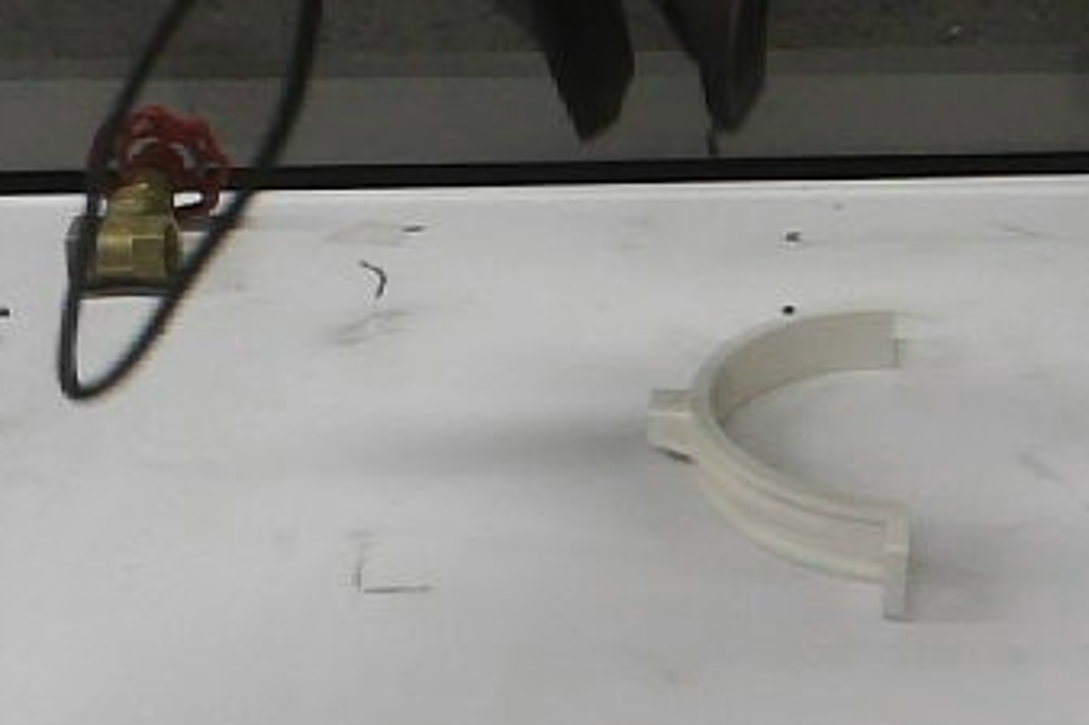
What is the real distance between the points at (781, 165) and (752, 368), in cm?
20.0
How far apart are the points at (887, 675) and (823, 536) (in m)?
0.045
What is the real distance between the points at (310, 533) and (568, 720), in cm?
10.8
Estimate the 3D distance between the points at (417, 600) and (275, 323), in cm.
18.0
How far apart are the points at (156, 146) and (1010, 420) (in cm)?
33.6
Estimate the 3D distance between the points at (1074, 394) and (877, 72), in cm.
20.4
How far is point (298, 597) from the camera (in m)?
0.402
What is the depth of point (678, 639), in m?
0.384
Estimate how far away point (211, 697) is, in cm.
36.7
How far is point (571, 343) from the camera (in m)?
0.534
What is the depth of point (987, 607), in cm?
39.4
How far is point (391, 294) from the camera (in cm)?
56.8
